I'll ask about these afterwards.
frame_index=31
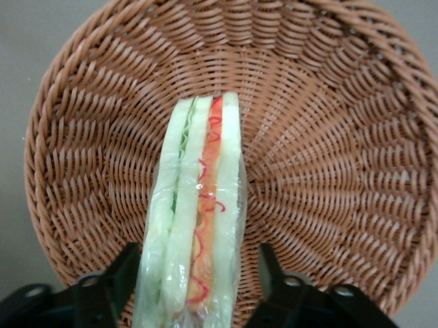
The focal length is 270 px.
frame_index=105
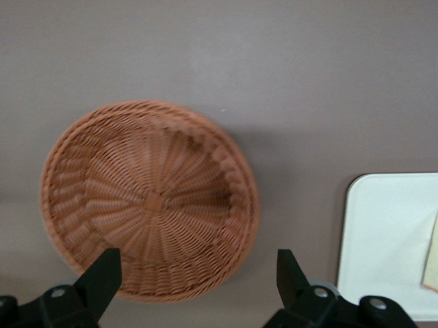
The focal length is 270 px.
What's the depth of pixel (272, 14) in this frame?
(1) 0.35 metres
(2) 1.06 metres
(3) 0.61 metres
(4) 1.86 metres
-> (1) 0.35 metres
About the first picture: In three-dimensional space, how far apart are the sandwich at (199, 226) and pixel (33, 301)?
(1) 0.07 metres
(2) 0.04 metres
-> (1) 0.07 metres
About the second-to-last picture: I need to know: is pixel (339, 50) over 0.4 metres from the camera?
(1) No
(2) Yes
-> (1) No
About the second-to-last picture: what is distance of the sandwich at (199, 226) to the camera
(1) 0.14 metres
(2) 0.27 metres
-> (1) 0.14 metres
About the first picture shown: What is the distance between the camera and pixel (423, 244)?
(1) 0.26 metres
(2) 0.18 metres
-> (2) 0.18 metres
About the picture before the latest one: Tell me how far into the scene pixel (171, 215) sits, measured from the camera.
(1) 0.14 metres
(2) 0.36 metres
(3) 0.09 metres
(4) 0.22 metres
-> (1) 0.14 metres
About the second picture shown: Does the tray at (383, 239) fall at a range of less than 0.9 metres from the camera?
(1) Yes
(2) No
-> (1) Yes
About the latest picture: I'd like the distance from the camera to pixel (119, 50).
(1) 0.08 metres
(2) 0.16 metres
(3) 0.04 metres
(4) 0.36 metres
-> (4) 0.36 metres
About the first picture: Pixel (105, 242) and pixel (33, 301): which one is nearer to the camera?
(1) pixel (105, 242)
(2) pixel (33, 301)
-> (2) pixel (33, 301)
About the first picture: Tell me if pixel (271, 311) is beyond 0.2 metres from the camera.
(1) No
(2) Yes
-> (1) No
